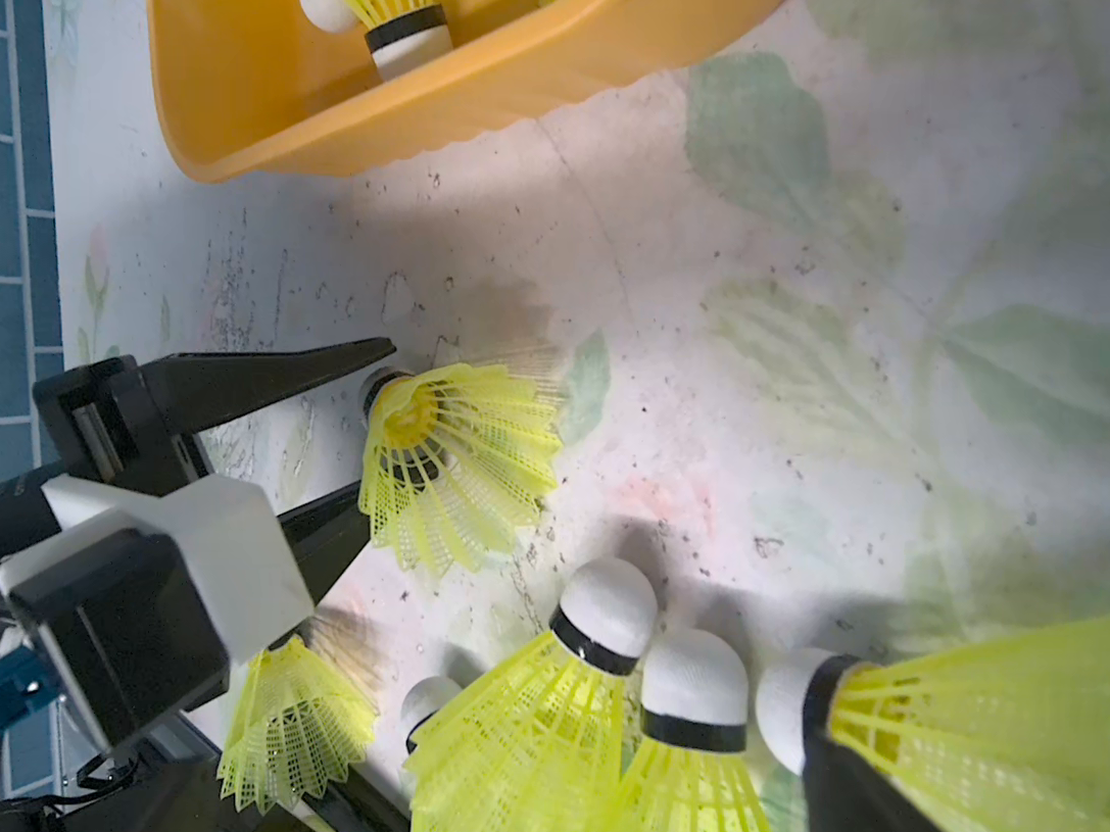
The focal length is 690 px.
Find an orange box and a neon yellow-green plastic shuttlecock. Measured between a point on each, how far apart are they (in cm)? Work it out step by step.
Orange box: pixel (273, 95), depth ≈ 29.1 cm
Neon yellow-green plastic shuttlecock: pixel (300, 733), depth ≈ 30.1 cm
Offset in the image plane ≈ 25.6 cm
Depth offset = 30.1 − 29.1 = 1.0 cm
Straight-line distance = √(offset in the image plane² + depth offset²) = √(25.6² + 1.0²) = 25.6 cm
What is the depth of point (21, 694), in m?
0.14
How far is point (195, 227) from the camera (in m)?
0.41
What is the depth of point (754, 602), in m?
0.18
